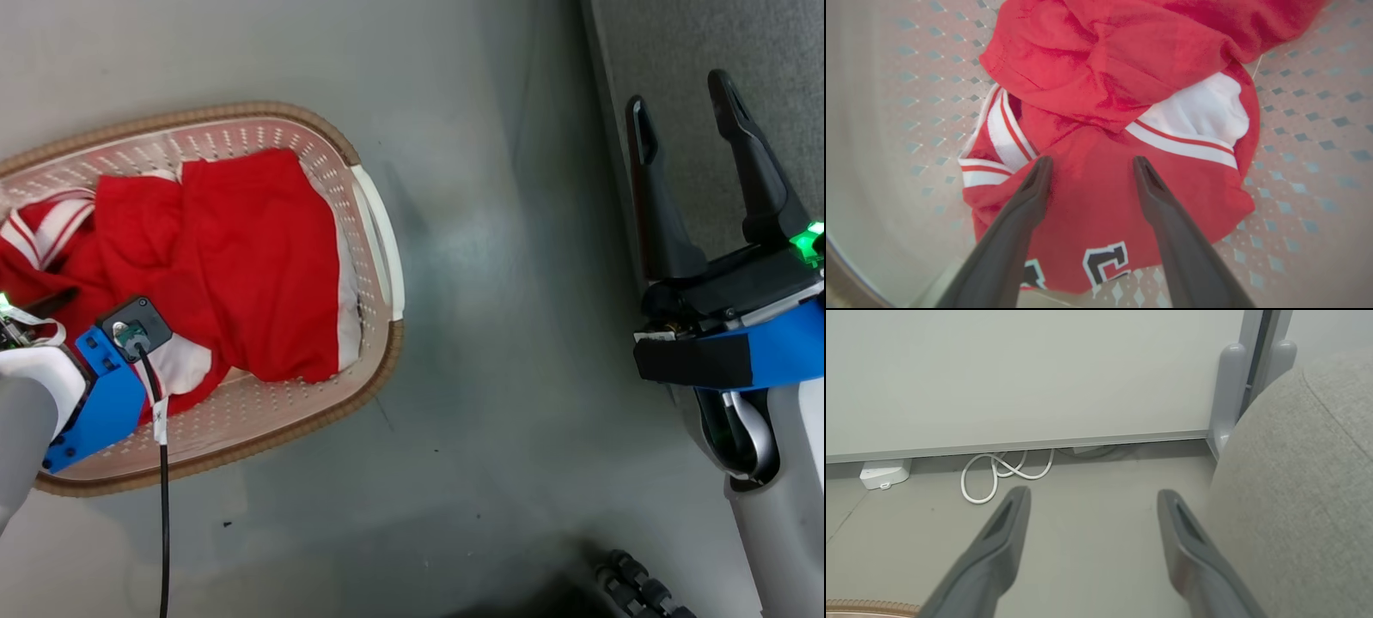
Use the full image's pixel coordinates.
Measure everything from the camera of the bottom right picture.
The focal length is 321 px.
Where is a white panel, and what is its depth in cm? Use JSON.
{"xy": [973, 345], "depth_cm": 50.9}
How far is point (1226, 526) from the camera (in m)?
0.281
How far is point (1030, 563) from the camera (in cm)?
52.6
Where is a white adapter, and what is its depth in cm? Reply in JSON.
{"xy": [884, 475], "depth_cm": 68.6}
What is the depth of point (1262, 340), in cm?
50.3
